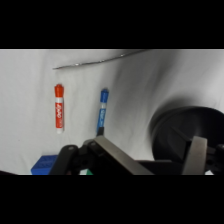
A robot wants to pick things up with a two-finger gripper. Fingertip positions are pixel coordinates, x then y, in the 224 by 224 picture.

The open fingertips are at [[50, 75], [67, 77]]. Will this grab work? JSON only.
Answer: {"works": false, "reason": "misses"}

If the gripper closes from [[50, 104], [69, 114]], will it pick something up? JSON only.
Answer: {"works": true}

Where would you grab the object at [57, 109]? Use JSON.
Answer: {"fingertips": [[52, 109], [68, 110]]}

